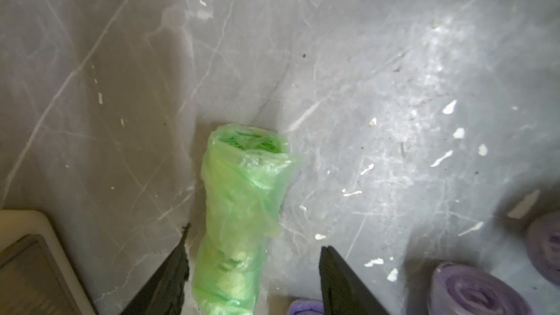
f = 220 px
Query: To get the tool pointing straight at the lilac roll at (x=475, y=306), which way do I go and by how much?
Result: To face the lilac roll at (x=475, y=306) head-on, the hand should translate 10.9 cm to the right and 3.1 cm down.
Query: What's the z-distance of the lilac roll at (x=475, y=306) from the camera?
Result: The image puts the lilac roll at (x=475, y=306) at a depth of 10.8 cm.
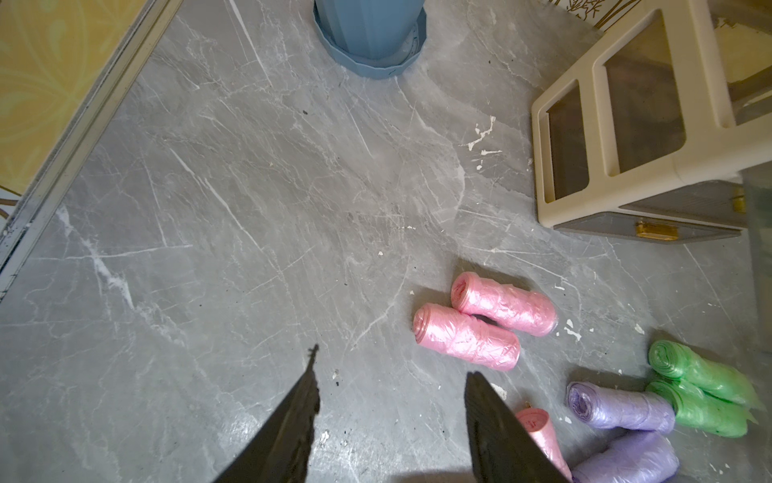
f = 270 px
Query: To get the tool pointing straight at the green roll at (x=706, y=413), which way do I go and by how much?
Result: To face the green roll at (x=706, y=413) head-on, the hand should translate 33.7 cm to the right and 20.0 cm down.
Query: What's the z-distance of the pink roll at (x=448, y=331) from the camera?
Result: The image puts the pink roll at (x=448, y=331) at a depth of 24.6 cm.
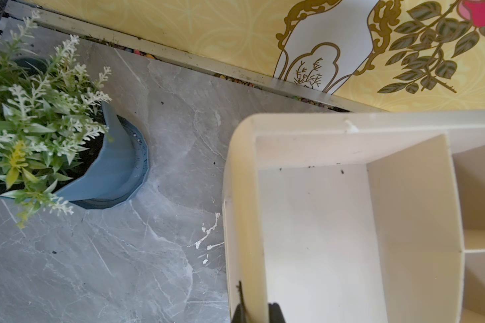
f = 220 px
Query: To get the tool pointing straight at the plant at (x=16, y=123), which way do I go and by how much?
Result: To face the plant at (x=16, y=123) head-on, the hand should translate 16.9 cm to the left and 5.6 cm up.
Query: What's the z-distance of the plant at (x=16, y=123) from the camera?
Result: The image puts the plant at (x=16, y=123) at a depth of 15.8 cm.
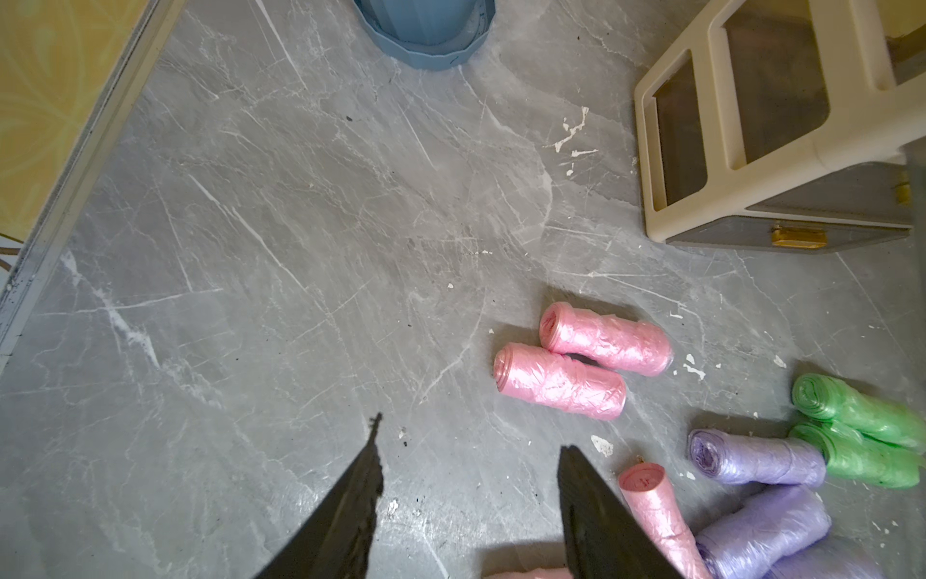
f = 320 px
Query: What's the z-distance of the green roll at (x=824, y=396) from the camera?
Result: The image puts the green roll at (x=824, y=396) at a depth of 28.9 cm.
